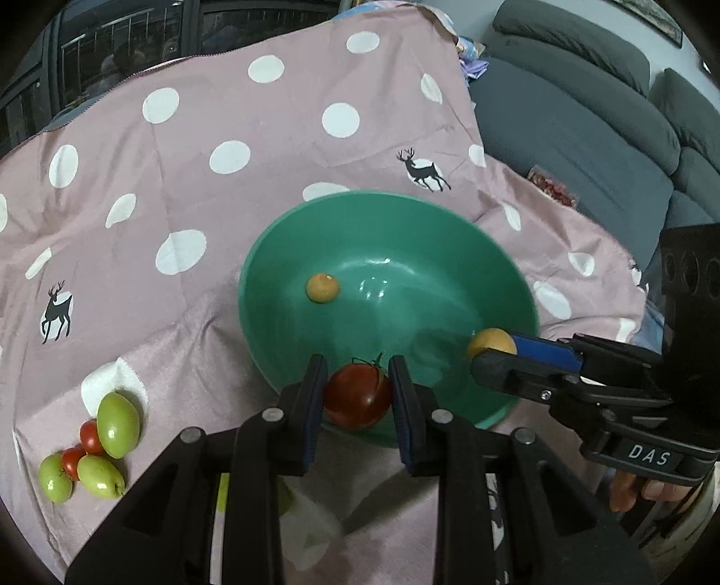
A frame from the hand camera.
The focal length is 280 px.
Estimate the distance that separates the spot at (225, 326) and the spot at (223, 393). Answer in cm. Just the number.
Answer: 5.2
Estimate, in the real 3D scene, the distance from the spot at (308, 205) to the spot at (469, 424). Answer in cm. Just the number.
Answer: 19.2
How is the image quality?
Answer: The image is fairly clear but somewhat dim, with dark corners.
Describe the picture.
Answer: A dark gripper holds a tomato by a green bowl on a patterned cloth, with another gripper at the right and small red and green fruits at the left.
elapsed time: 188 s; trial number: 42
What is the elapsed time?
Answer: 188 s
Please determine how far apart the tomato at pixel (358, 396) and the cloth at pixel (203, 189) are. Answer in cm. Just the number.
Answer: 37.3
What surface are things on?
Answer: They are on a pinkish cloth with white spots and dark deer prints.
